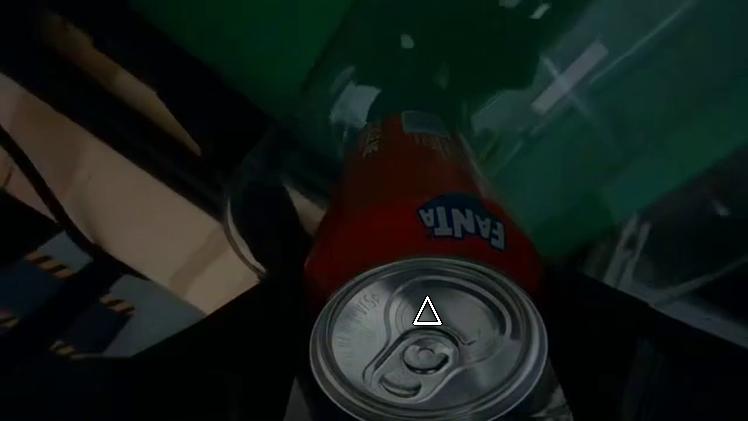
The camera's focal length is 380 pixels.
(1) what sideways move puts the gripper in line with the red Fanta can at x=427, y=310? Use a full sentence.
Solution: In the left-right direction, the red Fanta can at x=427, y=310 is displaced from the claw by 0.001 m right.
